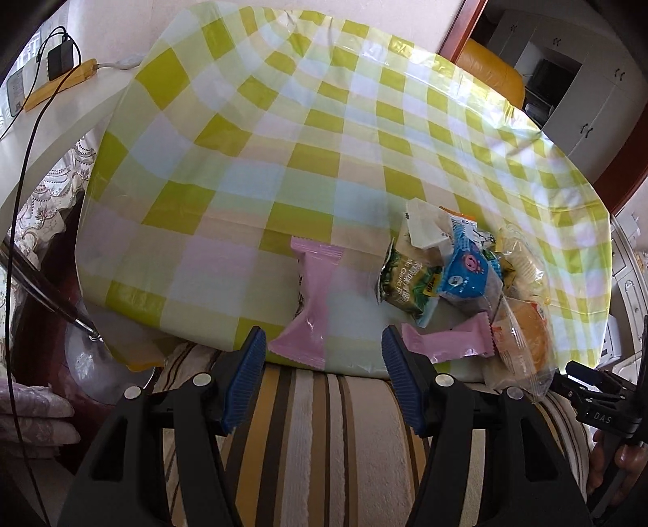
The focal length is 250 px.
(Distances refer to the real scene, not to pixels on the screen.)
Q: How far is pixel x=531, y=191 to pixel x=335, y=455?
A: Approx. 62.2cm.
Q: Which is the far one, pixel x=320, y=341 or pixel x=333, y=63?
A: Pixel x=333, y=63.
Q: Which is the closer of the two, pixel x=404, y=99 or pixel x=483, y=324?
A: Pixel x=483, y=324.
